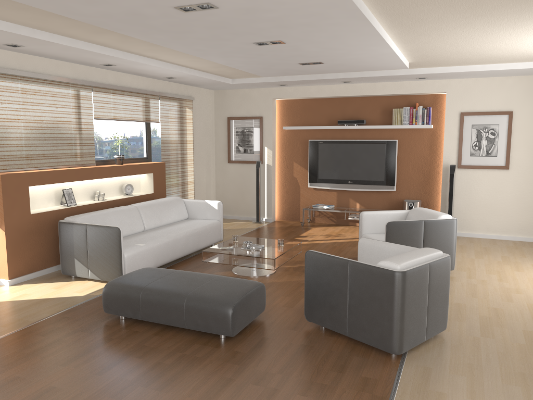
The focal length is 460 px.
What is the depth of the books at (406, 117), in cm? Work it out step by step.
Edge pixels: (406, 107), (405, 125)
True size ≈ 30.6 cm
Apparent size = √((406 − 405)² + (125 − 107)²) = 18 px
Distance from the camera = focal length × true size / apparent size = 460 × 30.6 / 18 = 782.0 cm
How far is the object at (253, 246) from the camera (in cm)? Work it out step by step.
Edge pixels: (242, 243), (264, 248)
True size ≈ 25.6 cm
Apparent size = √((264 − 242)² + (248 − 243)²) = 23 px
Distance from the camera = focal length × true size / apparent size = 460 × 25.6 / 23 = 512.0 cm
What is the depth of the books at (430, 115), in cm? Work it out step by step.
Edge pixels: (430, 106), (430, 124)
True size ≈ 29.1 cm
Apparent size = 124 − 106 = 18 px
Distance from the camera = focal length × true size / apparent size = 460 × 29.1 / 18 = 743.7 cm
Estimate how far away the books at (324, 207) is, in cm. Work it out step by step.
Edge pixels: (312, 207), (334, 207)
True size ≈ 39.8 cm
Apparent size = 334 − 312 = 22 px
Distance from the camera = focal length × true size / apparent size = 460 × 39.8 / 22 = 832.2 cm
